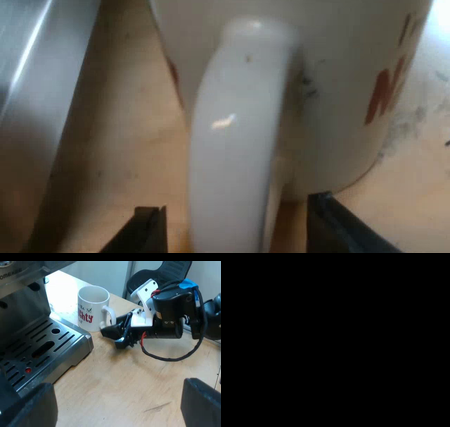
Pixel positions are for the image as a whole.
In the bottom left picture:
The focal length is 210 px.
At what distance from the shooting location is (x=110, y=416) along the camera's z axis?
0.403 meters

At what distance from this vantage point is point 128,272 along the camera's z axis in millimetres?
1513

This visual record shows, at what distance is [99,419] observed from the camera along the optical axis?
39.7 centimetres

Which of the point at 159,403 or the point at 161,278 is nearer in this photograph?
the point at 159,403

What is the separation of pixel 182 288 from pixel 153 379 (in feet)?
0.698

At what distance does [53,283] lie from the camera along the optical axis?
714 millimetres

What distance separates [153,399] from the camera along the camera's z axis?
1.452ft

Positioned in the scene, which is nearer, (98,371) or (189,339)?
(98,371)

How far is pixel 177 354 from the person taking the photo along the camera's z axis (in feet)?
1.790

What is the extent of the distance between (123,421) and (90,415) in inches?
2.54

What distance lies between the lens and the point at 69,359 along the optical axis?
17.15 inches

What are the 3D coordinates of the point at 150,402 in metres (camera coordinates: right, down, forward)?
(0.078, 0.111, 0.436)

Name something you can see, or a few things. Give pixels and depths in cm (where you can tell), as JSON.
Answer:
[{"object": "grey upright post", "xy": [128, 278]}, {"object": "mug", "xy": [90, 307], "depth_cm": 50.7}, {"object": "short dark scratch", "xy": [157, 407], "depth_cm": 43.0}, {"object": "wooden table", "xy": [131, 389], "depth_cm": 45.3}, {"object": "plain pale wall", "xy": [103, 271], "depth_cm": 155.5}, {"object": "black office chair", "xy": [139, 278], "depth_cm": 131.0}]

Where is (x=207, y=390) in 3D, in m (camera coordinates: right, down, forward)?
(0.044, 0.019, 0.098)

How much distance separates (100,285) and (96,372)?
1292 millimetres

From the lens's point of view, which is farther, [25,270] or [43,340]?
[43,340]

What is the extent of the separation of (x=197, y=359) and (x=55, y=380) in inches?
13.98

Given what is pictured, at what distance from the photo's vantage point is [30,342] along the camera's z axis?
43.4 cm
